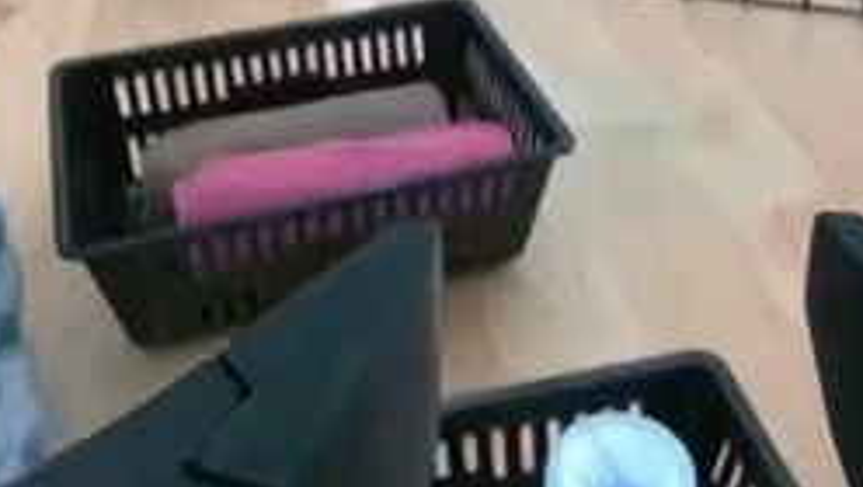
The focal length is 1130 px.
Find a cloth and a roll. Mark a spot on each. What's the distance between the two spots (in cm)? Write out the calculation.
Cloth: at (266, 182), depth ≈ 35.0 cm
Roll: at (621, 464), depth ≈ 23.7 cm
Gap in the image plane ≈ 11.1 cm
Depth gap = 35.0 − 23.7 = 11.3 cm
Straight-line distance = √(gap in the image plane² + depth gap²) = √(11.1² + 11.3²) = 15.8 cm
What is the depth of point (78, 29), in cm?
53.2
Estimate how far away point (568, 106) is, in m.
0.473
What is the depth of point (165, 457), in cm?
6.1
